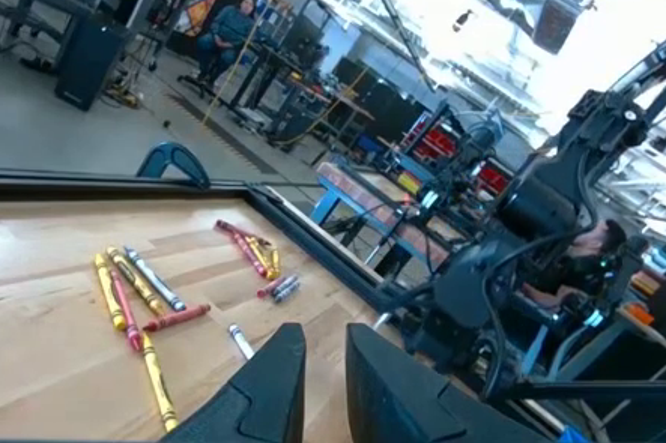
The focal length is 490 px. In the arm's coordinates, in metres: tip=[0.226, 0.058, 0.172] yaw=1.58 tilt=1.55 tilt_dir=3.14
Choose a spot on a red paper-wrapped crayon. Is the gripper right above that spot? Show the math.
Red paper-wrapped crayon: at (176, 319)
Going straight down, the gripper lands: below the picture
Gap right in the picture ≈ -0.011 m
Gap up in the picture ≈ 0.280 m
Picture right, in the arm's axes = (cos(yaw), sin(yaw)) = (cos(1.58), sin(1.58)) = (-0.009, 1.000)
Picture up, in the arm's axes = (-sin(yaw), cos(yaw)) = (-1.000, -0.009)
Move = gap right × picture right + gap up × picture up = -0.011 × (-0.009, 1.000) + 0.280 × (-1.000, -0.009) = (-0.280, -0.014) m
Target = tip + move = (0.226, 0.058) + (-0.280, -0.014) = (-0.054, 0.044) m
Distance to move = √((-0.280)² + (-0.014)²) = 0.280 m
Lined up (within 0.02 m)? 0.280 ≥ 0.02, so no
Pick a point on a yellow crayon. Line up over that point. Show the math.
Yellow crayon: at (116, 311)
Going straight down, the gripper lands: below the picture
Gap right in the picture ≈ -0.058 m
Gap up in the picture ≈ 0.247 m
Picture right, in the arm's axes = (cos(yaw), sin(yaw)) = (cos(1.58), sin(1.58)) = (-0.009, 1.000)
Picture up, in the arm's axes = (-sin(yaw), cos(yaw)) = (-1.000, -0.009)
Move = gap right × picture right + gap up × picture up = -0.058 × (-0.009, 1.000) + 0.247 × (-1.000, -0.009) = (-0.246, -0.060) m
Target = tip + move = (0.226, 0.058) + (-0.246, -0.060) = (-0.020, -0.002) m
Distance to move = √((-0.246)² + (-0.060)²) = 0.253 m
Lined up before moving (within 0.02 m)? 0.253 ≥ 0.02, so no
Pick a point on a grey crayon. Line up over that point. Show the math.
Grey crayon: at (149, 274)
Going straight down, the gripper lands: below the picture
Gap right in the picture ≈ -0.052 m
Gap up in the picture ≈ 0.320 m
Picture right, in the arm's axes = (cos(yaw), sin(yaw)) = (cos(1.58), sin(1.58)) = (-0.009, 1.000)
Picture up, in the arm's axes = (-sin(yaw), cos(yaw)) = (-1.000, -0.009)
Move = gap right × picture right + gap up × picture up = -0.052 × (-0.009, 1.000) + 0.320 × (-1.000, -0.009) = (-0.320, -0.055) m
Target = tip + move = (0.226, 0.058) + (-0.320, -0.055) = (-0.094, 0.003) m
Distance to move = √((-0.320)² + (-0.055)²) = 0.325 m
Lined up before moving (within 0.02 m)? 0.325 ≥ 0.02, so no
